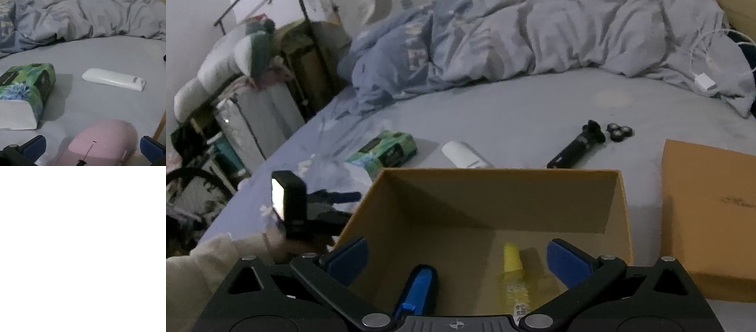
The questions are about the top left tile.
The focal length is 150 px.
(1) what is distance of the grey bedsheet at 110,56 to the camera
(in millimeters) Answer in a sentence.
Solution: The grey bedsheet at 110,56 lies at roughly 426 millimeters from the camera.
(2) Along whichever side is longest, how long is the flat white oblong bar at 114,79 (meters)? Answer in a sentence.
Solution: End to end, the flat white oblong bar at 114,79 spans about 0.123 meters.
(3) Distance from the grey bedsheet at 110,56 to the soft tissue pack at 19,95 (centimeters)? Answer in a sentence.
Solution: A straight line from the soft tissue pack at 19,95 to the grey bedsheet at 110,56 would be 32.5 centimeters long.
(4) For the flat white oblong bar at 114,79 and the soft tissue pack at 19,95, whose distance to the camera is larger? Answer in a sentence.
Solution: For the flat white oblong bar at 114,79 versus the soft tissue pack at 19,95, the deeper object is the flat white oblong bar.
